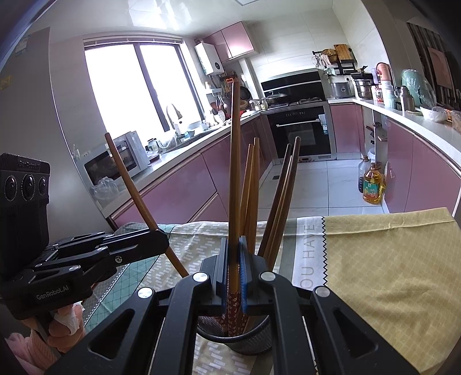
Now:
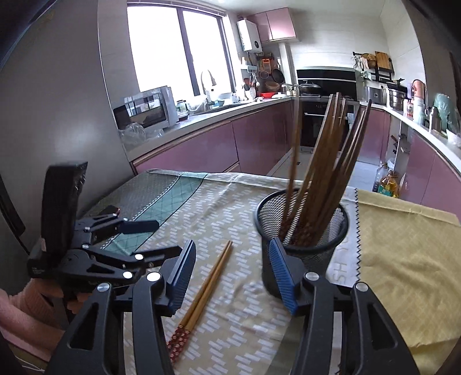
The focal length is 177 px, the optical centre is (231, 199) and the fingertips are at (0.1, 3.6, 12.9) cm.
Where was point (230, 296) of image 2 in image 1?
[197, 352]
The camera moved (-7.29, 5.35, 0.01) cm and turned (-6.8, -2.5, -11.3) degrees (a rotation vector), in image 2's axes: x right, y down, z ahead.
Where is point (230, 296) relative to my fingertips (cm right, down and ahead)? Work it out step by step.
Match in image 1: (197, 352)
Lens distortion: too large to triangulate
Depth ≈ 19.2 cm
Right of the camera ≈ -0.2 cm
Down from the camera ≈ 11.7 cm
Offset = (right, down, depth) - fingertips = (-0.2, 11.7, 19.2) - (0.1, 3.6, 12.9) = (-0.3, 8.1, 6.3) cm
Is that point where the fingertips would close? no
